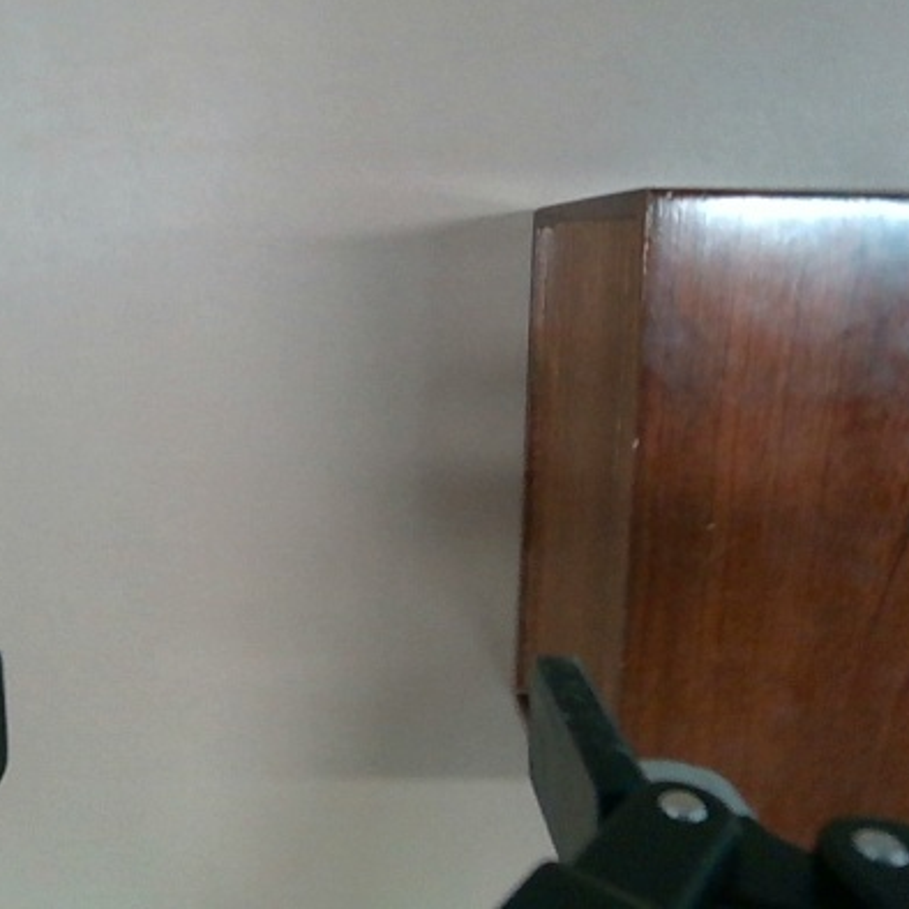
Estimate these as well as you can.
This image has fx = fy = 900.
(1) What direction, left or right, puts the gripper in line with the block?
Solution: Right!
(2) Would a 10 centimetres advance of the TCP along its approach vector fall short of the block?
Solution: yes
